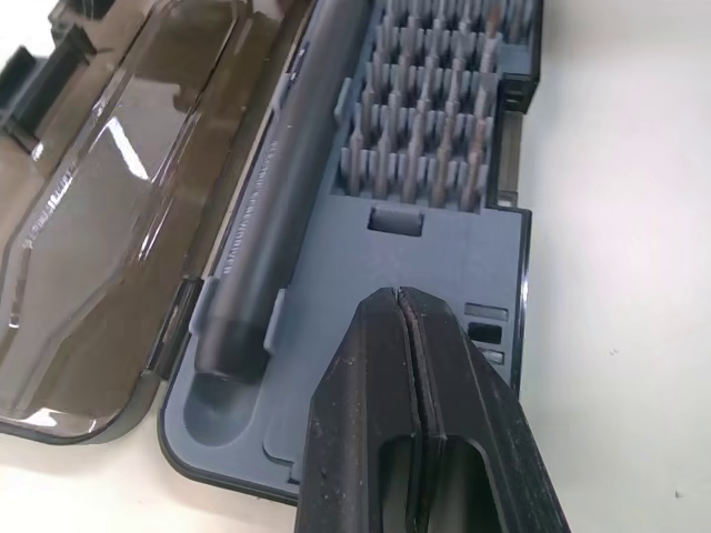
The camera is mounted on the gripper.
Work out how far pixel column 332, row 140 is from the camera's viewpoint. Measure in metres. 0.124m
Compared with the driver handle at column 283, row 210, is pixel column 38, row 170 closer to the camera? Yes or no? No
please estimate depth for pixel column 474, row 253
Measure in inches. 4.3in
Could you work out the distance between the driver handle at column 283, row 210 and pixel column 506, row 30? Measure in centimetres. 9.6cm
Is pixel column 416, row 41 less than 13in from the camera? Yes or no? Yes
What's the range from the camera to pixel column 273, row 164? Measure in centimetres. 11.3cm
